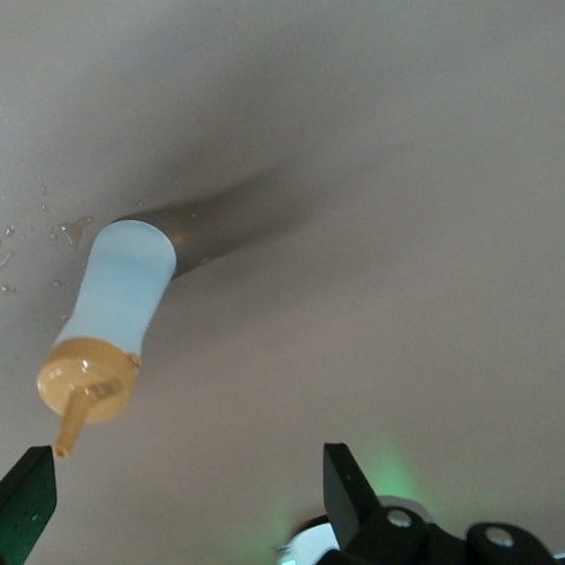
What direction, left or right, puts the gripper in line with the bottle at pixel <108, 318>? Left
